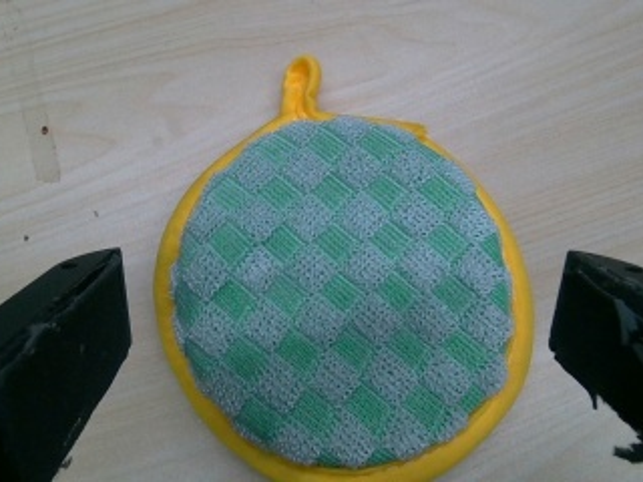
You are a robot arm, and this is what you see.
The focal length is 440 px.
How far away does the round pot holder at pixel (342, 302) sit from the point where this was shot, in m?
0.130 m.
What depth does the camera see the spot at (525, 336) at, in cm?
14.1 cm.
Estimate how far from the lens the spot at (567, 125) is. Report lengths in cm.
18.0 cm.
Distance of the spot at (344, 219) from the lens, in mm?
136 mm.
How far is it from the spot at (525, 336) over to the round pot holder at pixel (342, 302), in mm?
61 mm.
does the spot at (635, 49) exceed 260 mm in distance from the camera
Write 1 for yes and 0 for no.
0
